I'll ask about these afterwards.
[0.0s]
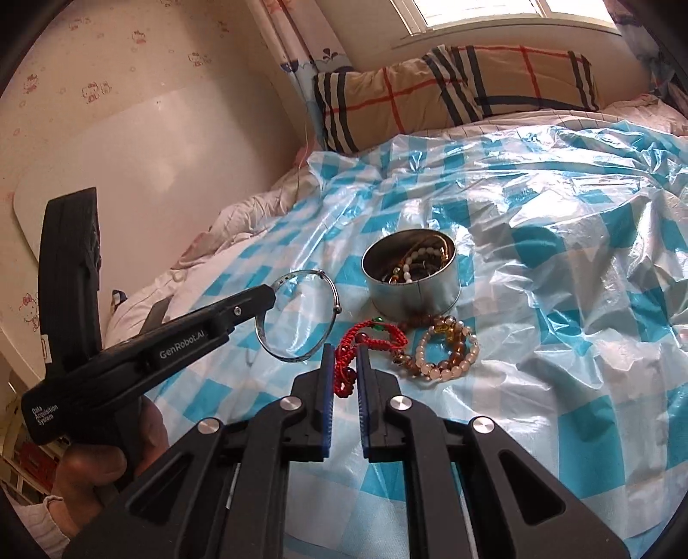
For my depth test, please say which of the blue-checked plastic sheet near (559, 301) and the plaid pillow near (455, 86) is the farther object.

The plaid pillow

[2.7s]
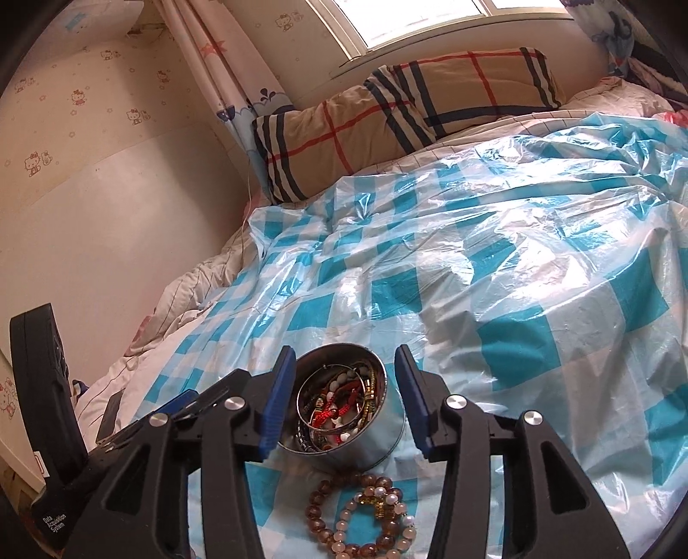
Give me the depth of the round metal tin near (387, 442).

16.0 cm

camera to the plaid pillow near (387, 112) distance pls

72.2 cm

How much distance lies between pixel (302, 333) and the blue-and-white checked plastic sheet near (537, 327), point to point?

24.5 cm

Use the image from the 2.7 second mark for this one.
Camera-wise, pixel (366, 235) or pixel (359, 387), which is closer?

Pixel (359, 387)

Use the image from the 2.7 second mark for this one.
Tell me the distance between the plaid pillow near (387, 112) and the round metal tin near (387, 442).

89.5 cm

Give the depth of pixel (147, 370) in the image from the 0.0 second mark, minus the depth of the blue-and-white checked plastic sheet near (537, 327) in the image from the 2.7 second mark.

-6.0 cm

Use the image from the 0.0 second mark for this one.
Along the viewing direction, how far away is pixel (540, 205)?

24.8 cm

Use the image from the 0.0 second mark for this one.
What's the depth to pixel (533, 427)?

10.9 cm

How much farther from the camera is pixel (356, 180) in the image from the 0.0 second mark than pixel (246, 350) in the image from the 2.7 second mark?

38.3 cm

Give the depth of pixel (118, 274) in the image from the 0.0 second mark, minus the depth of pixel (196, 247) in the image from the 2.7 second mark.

-35.9 cm

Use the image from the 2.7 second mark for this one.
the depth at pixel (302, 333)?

30.8 cm

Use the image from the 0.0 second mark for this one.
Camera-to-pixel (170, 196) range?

73.3 cm

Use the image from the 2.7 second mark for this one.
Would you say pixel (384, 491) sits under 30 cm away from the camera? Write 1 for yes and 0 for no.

1

